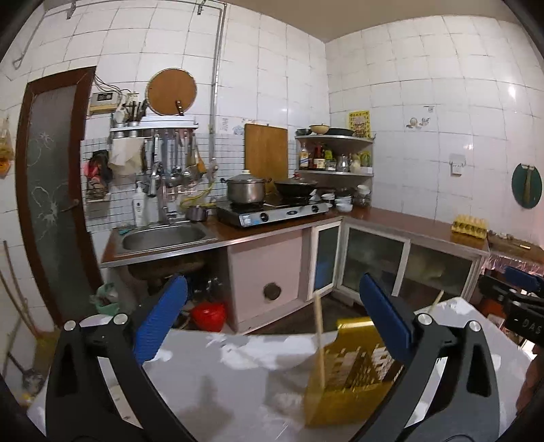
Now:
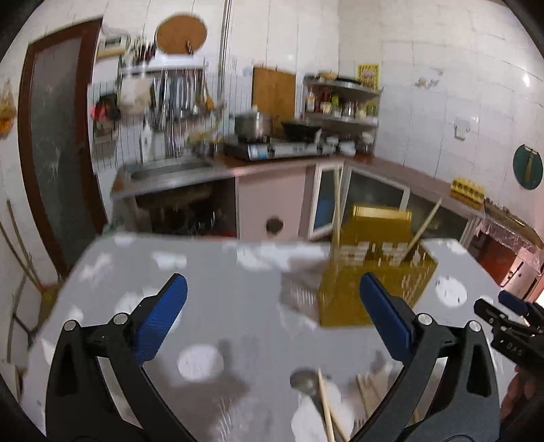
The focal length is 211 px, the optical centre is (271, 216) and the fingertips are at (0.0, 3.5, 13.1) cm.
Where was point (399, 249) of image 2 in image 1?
[387, 360]
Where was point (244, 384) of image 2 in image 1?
out of view
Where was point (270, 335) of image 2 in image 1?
[254, 436]
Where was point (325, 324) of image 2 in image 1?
[311, 427]
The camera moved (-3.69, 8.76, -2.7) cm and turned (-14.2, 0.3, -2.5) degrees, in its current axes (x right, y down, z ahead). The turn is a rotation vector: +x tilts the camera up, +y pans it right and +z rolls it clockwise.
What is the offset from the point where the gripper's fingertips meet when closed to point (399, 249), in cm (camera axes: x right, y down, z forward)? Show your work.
Same point in image 1: (387, 360)
Lens distortion: too large to triangulate
Depth ≈ 29.5 cm
Right of the camera ≈ 20.8 cm
Down from the camera ≈ 5.3 cm
Offset = (right, down, depth) − fingertips = (20.8, 5.3, 29.5) − (0.0, 3.5, 13.1) = (20.8, 1.8, 16.4) cm
Between the fingers? no
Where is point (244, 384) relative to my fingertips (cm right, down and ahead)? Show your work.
Same point in image 1: out of view, so can't triangulate
Depth ≈ 19.5 cm
Right of the camera ≈ -3.3 cm
Down from the camera ≈ 20.6 cm
Offset = (right, down, depth) − fingertips = (-3.3, 20.6, 19.5) − (0.0, 3.5, 13.1) = (-3.3, 17.1, 6.4) cm
Between the fingers? no
